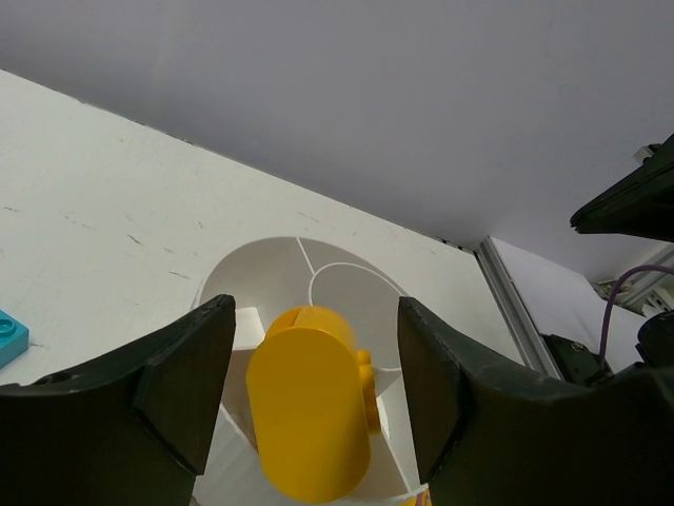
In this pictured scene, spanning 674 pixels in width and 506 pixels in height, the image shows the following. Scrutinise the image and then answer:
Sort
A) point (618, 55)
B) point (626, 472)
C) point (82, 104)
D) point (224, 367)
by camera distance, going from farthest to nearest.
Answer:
point (618, 55), point (82, 104), point (224, 367), point (626, 472)

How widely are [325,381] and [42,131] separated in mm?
363

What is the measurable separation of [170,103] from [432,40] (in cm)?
29.9

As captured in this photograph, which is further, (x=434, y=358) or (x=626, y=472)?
(x=434, y=358)

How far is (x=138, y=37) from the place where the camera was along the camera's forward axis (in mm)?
421

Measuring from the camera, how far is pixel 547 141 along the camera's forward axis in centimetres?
53.6

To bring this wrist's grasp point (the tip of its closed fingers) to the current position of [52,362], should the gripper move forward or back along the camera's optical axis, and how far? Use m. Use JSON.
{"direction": "forward", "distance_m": 0.077}

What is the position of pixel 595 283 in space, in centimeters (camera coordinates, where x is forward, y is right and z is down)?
(72.9, 47.4, 4.6)

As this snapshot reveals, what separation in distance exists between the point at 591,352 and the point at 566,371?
9.2 cm

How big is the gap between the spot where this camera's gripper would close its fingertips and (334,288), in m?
0.068

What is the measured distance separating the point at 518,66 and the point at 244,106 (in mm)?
317

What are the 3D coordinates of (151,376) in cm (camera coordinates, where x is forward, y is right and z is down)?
(8.2, -3.5, 2.4)

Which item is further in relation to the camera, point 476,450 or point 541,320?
point 541,320

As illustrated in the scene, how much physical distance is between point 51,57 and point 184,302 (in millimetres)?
331

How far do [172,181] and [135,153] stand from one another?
0.150 ft

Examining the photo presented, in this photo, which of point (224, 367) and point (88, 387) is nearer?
point (88, 387)

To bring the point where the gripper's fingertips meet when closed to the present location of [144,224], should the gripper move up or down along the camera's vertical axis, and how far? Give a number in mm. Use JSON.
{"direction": "up", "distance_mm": 43}

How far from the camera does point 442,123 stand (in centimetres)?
50.8

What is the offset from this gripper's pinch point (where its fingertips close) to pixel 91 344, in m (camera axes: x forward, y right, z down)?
(0.094, -0.136, 0.035)

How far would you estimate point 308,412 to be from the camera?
0.124m

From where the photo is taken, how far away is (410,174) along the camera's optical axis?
0.551m

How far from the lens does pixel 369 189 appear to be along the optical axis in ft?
1.833

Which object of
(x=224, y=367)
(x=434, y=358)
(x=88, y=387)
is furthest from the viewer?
(x=224, y=367)

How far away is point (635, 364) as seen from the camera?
1.397 feet

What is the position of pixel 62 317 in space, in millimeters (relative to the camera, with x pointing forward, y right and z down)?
(246, -160, 36)

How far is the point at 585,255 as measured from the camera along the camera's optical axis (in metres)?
0.680

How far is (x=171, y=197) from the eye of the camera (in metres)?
0.366
